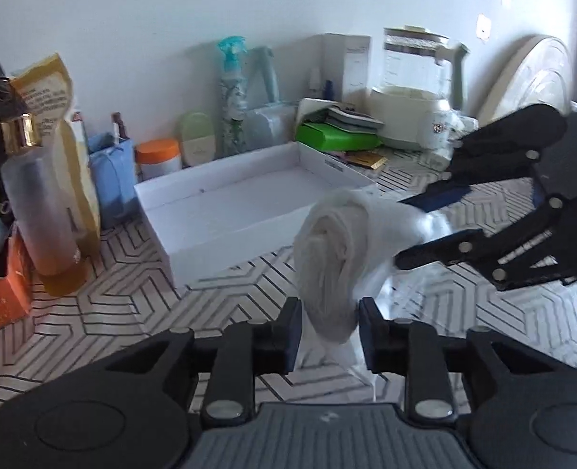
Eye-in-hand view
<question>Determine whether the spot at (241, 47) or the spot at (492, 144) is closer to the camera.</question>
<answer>the spot at (492, 144)</answer>
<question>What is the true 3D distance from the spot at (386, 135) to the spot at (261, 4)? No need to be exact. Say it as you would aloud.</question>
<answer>three hundred thirty-five millimetres</answer>
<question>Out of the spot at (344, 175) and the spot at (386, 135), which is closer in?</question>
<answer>the spot at (344, 175)</answer>
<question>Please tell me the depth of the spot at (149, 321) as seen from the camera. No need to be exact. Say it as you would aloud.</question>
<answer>two hundred ninety-six millimetres</answer>
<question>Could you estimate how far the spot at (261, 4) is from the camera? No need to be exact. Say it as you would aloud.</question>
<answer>five hundred twenty-four millimetres</answer>
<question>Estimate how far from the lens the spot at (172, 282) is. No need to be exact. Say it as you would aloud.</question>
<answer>three hundred thirty-two millimetres</answer>
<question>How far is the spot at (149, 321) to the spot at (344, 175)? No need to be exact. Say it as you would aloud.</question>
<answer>three hundred twelve millimetres</answer>
